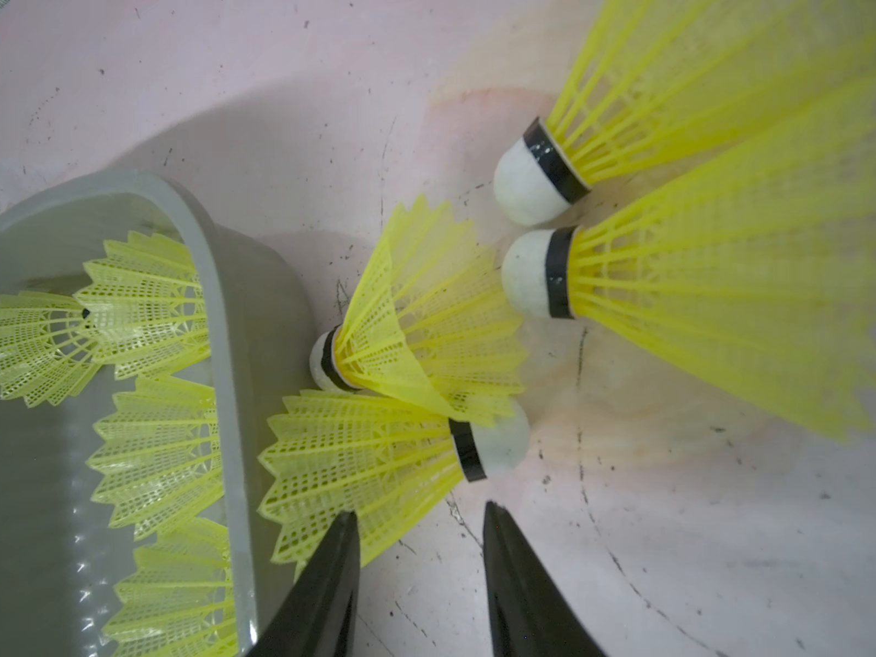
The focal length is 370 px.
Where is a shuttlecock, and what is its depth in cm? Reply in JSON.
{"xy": [36, 345], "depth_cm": 19.8}
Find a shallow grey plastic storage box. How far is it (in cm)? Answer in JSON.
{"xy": [36, 555], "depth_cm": 23.9}
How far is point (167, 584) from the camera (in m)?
0.147
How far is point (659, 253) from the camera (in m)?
0.080
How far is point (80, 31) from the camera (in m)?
0.260
